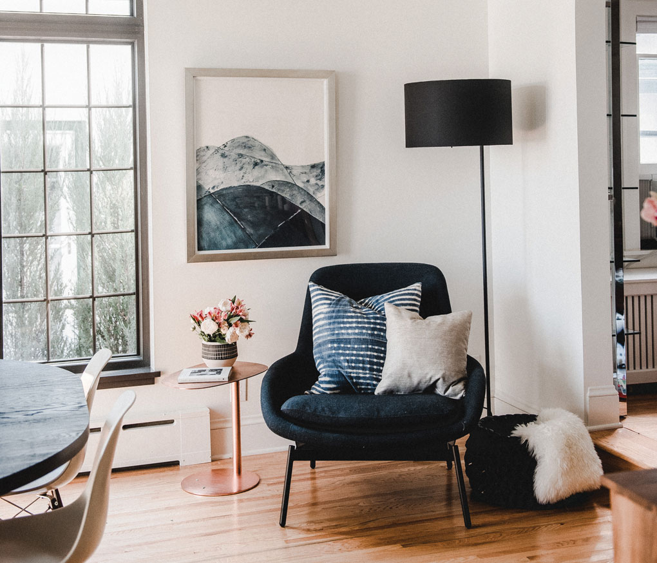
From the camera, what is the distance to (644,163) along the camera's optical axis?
4082 millimetres

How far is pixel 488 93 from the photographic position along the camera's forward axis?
3.27 m

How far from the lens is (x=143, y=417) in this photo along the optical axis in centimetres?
342

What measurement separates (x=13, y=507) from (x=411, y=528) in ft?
5.79

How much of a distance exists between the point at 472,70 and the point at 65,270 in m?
2.61

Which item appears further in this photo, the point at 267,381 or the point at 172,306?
the point at 172,306

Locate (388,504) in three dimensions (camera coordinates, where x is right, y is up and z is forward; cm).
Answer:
(27, -101, 297)

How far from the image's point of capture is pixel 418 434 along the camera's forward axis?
2.69 meters

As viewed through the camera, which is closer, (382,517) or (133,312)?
(382,517)

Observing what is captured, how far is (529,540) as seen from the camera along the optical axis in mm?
2613

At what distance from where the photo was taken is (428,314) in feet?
11.2

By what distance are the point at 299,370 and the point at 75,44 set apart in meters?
2.07

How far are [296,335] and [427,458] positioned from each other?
121cm

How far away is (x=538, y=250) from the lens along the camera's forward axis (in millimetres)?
3545

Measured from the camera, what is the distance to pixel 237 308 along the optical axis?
3.21 meters

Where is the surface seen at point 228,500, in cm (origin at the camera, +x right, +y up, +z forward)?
(-47, -102, 305)

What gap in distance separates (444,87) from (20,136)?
2185 mm

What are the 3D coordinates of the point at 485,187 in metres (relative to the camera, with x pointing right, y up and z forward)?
(0.97, 0.58, 4.02)

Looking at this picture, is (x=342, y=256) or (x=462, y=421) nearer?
(x=462, y=421)

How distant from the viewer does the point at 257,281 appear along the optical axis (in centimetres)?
364

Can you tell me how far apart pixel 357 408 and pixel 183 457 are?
123 centimetres
